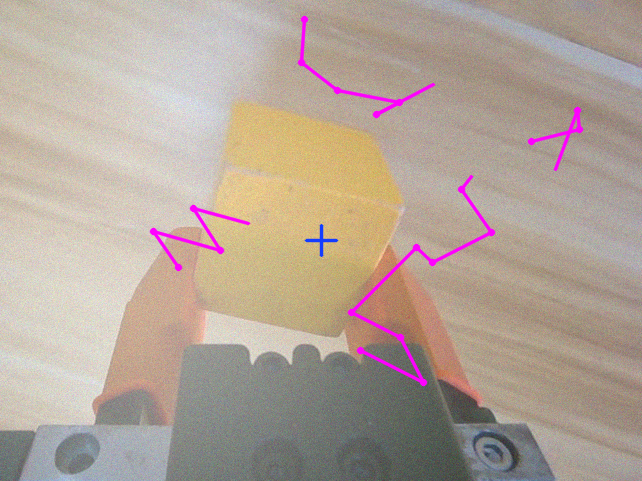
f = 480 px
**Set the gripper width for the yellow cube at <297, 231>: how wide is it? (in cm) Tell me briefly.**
Maybe 4.1 cm.

